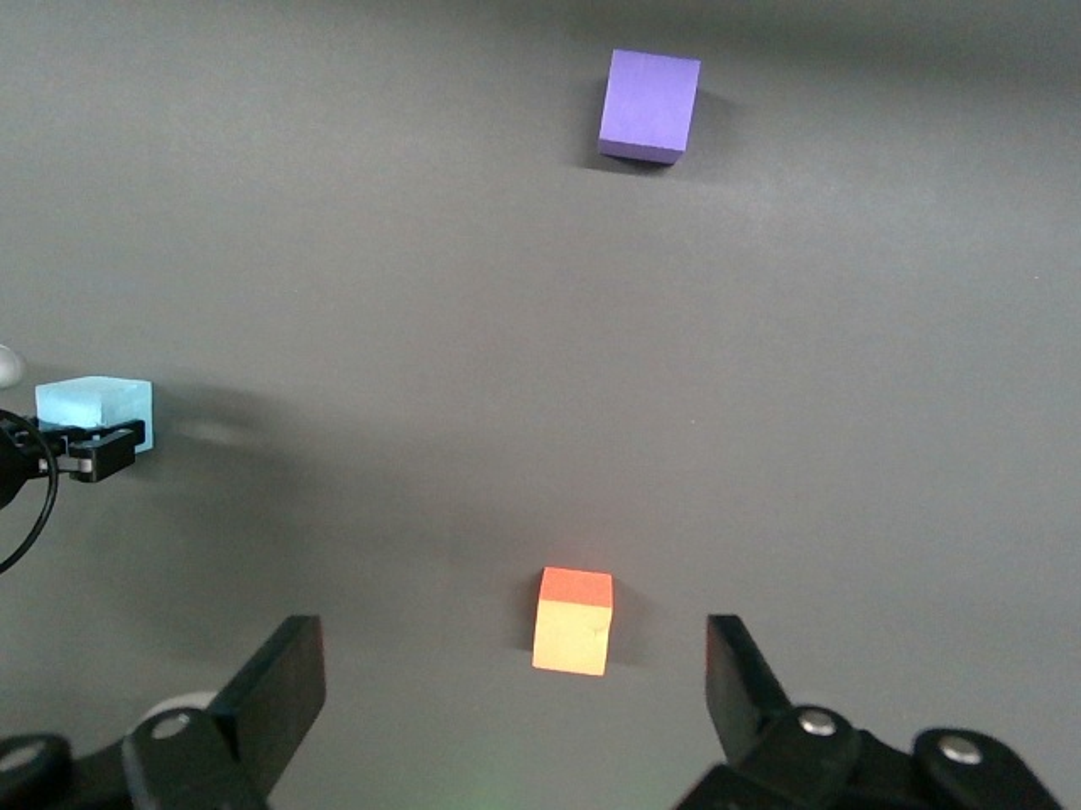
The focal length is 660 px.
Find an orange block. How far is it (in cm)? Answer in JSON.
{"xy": [575, 623], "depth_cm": 53.3}
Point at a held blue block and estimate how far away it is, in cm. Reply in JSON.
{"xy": [95, 410], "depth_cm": 52.6}
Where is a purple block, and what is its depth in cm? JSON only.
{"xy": [651, 105], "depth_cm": 45.6}
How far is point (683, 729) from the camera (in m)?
0.610
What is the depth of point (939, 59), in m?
0.485
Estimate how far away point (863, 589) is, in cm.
56.9
